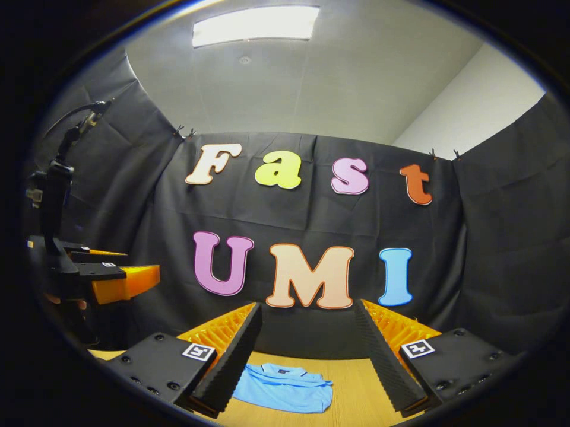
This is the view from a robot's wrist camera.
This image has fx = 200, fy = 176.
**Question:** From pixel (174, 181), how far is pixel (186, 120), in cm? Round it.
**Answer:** Around 225 centimeters, point to point.

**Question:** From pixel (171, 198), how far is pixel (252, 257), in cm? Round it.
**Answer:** Around 60 centimeters, point to point.

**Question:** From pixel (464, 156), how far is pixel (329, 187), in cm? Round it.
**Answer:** Around 116 centimeters, point to point.

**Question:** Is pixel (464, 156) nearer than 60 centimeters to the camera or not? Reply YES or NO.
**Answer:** NO.

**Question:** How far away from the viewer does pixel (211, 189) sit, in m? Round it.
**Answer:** 0.94 meters from the camera.

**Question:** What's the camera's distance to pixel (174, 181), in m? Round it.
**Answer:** Its depth is about 0.97 meters.

